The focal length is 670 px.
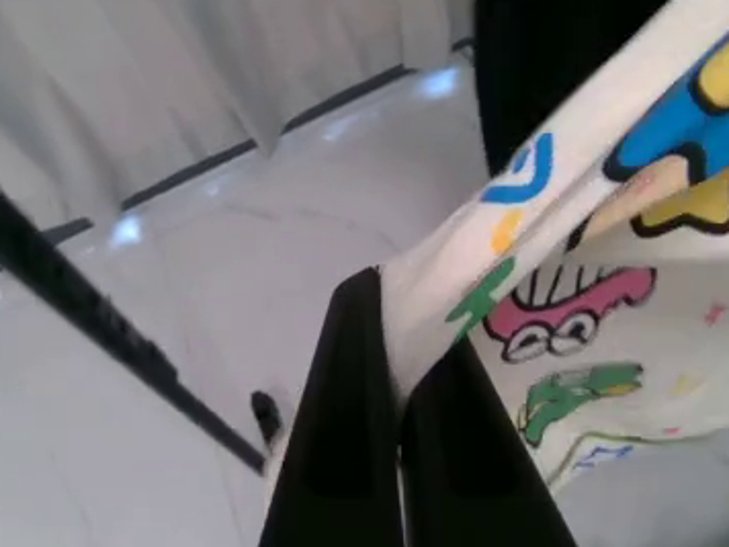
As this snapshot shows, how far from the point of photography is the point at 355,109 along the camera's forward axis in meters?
1.540

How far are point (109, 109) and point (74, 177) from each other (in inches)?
6.30

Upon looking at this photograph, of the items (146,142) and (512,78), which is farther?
(146,142)

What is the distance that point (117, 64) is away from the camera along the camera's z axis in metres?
1.301

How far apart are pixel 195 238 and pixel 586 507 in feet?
3.040

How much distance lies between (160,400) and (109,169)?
1.751ft

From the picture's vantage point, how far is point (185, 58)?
4.391 ft

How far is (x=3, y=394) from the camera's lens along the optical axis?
51.72 inches

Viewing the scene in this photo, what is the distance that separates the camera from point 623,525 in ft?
3.221

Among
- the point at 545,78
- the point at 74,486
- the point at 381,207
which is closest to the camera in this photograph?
the point at 545,78

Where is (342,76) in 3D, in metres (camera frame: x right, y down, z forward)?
(-0.049, -0.438, 1.514)

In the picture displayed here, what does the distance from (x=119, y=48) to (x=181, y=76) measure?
5.28 inches

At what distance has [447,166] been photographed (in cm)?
140.7

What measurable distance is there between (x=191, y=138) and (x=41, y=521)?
0.838 meters

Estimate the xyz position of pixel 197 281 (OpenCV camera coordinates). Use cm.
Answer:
(-34.7, 1.8, 137.6)

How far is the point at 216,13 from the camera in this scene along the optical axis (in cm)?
128.5

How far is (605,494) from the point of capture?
1010mm

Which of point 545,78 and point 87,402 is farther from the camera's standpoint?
point 87,402

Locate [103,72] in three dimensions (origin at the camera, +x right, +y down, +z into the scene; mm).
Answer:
(-514, -396, 1304)

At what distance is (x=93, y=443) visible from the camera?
1.216m

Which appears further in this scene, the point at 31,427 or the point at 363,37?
the point at 363,37

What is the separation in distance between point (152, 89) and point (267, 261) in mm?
425

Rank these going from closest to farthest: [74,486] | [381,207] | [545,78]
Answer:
[545,78], [74,486], [381,207]
